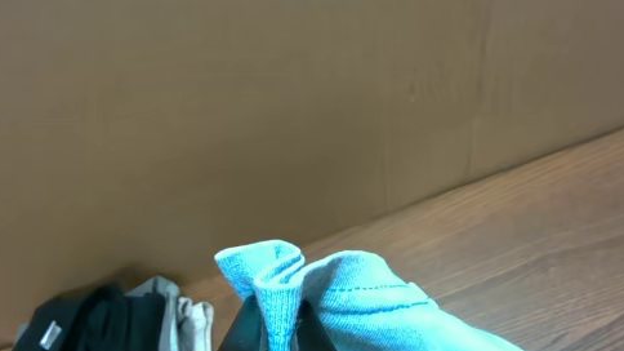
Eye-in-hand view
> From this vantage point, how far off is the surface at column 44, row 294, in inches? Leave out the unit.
23.3
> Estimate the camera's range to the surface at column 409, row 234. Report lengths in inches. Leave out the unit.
27.0
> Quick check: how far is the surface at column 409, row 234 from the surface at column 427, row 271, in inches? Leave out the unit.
2.7
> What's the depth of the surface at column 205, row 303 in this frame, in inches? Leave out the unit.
25.8
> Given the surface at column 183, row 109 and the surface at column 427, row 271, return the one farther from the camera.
surface at column 427, row 271
